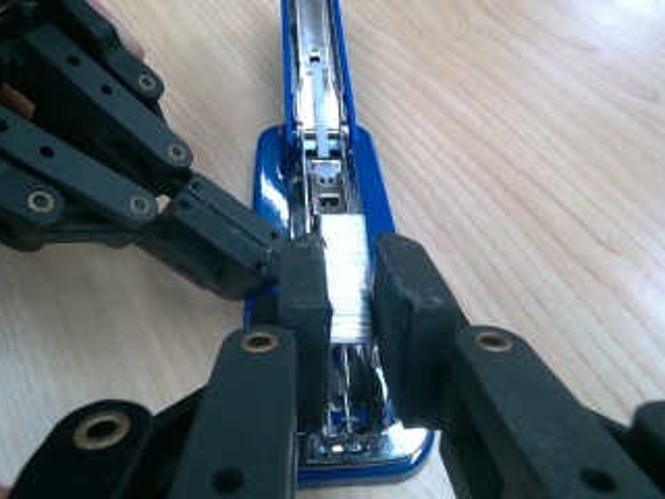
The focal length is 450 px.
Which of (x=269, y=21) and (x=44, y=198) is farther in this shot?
(x=269, y=21)

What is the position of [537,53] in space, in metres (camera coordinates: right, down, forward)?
(0.111, -0.107, 0.248)

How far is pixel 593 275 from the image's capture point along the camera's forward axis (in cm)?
17.9

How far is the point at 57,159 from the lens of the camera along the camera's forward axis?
0.102 m

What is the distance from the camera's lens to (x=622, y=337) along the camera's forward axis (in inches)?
6.53

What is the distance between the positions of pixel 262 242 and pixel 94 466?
8.6 cm

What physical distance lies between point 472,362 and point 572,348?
11.8 centimetres

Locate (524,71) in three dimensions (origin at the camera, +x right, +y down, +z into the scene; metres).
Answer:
(0.100, -0.093, 0.239)

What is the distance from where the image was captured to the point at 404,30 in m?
0.249

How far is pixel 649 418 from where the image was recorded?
5.7 centimetres

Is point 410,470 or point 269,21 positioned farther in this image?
point 269,21

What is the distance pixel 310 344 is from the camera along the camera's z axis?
7.4cm

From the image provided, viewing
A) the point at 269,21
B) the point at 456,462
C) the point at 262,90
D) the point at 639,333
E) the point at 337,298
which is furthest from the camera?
the point at 269,21

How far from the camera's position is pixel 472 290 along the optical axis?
0.170 m

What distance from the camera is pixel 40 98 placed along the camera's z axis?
119 mm

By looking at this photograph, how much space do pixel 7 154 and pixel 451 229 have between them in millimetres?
149

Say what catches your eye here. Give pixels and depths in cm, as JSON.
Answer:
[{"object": "magazine", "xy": [318, 102], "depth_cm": 16.7}]

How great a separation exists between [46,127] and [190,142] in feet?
0.238
